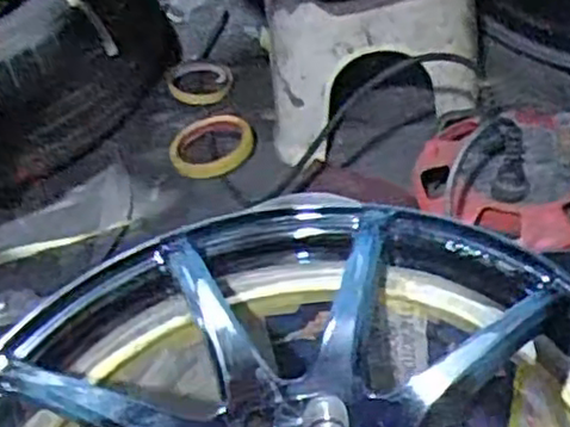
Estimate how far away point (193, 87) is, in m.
0.963
